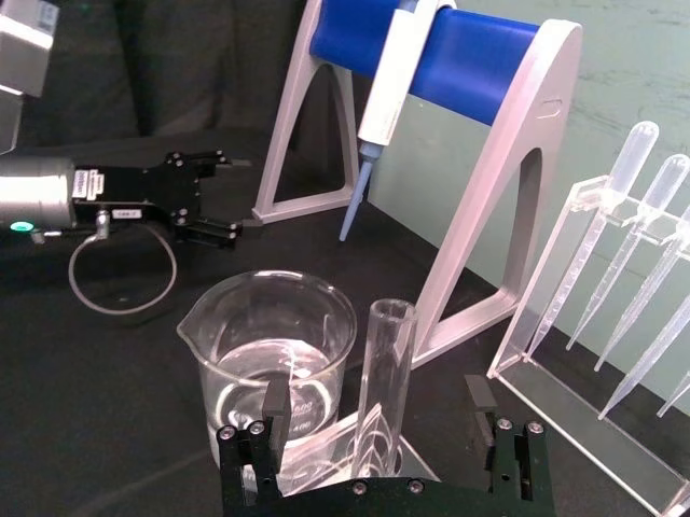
the spot at 530,396 observed depth (centimetres): 36.0
the spot at 219,137 z distance from camera (centimetres): 76.8
farther one between the spot at 347,40 and the spot at 405,16: spot at 347,40
the spot at 435,28 distance from lens (centimetres): 33.5
depth of the spot at 438,22 (centimetres): 33.4
the spot at 352,126 camera distance (centimetres): 56.4
